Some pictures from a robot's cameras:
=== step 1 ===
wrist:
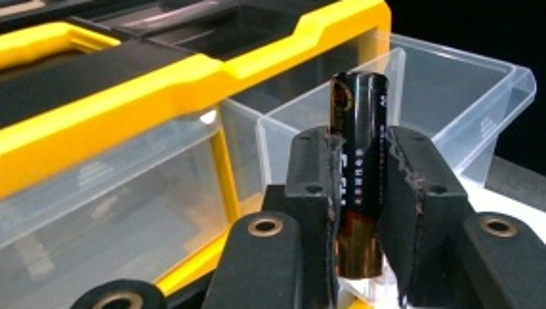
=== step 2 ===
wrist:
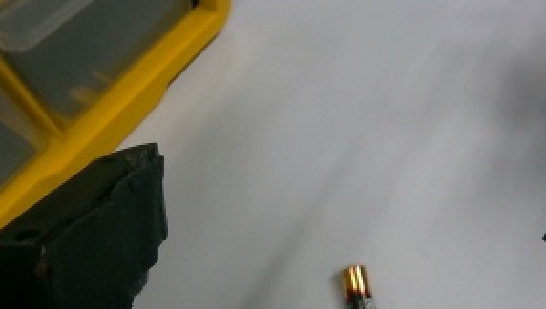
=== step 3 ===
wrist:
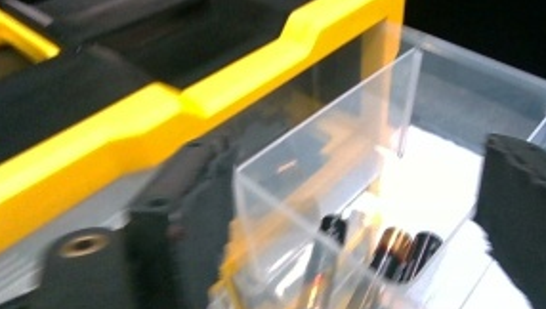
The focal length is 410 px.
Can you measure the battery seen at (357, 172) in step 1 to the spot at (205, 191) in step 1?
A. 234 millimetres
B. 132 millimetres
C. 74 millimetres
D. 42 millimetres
B
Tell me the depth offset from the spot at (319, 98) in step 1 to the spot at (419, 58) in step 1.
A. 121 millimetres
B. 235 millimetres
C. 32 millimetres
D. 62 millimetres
C
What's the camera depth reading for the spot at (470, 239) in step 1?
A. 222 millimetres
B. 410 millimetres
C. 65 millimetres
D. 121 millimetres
C
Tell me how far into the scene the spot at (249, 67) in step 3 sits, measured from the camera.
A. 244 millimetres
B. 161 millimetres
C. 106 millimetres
B
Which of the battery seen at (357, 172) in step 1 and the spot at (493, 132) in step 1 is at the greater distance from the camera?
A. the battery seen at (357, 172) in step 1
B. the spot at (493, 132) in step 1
B
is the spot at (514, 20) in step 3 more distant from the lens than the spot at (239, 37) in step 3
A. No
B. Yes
B
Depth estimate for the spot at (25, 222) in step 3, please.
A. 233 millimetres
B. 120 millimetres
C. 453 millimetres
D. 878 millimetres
B
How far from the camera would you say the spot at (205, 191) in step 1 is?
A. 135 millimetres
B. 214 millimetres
B
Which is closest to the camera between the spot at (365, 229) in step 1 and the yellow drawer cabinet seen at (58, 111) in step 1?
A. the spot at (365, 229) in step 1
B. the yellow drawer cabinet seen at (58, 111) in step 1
A
